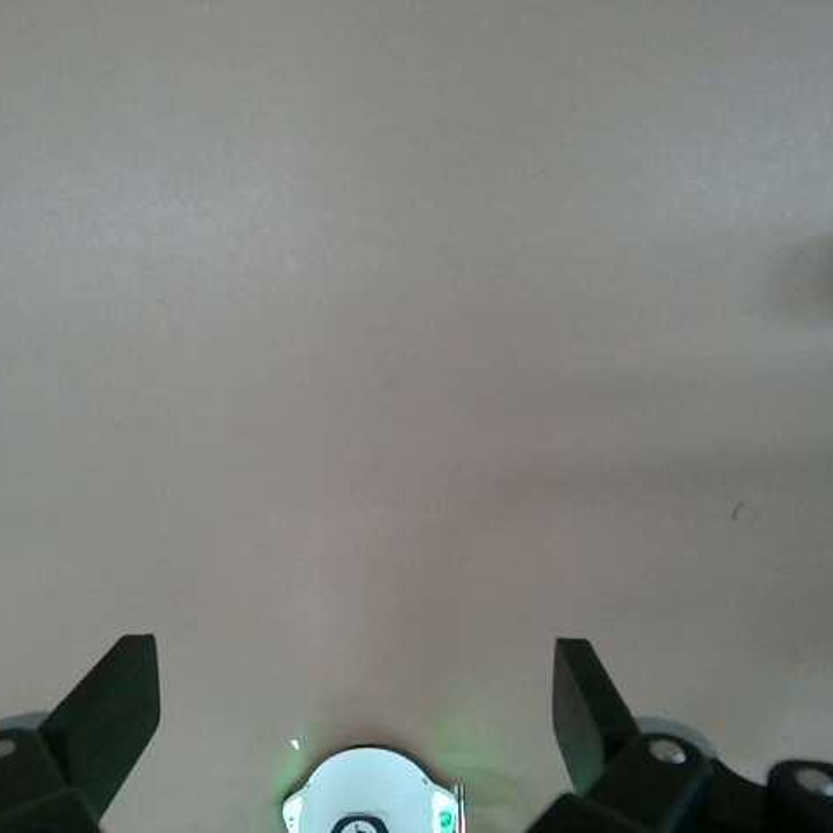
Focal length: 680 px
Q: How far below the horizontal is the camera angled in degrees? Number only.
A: 79
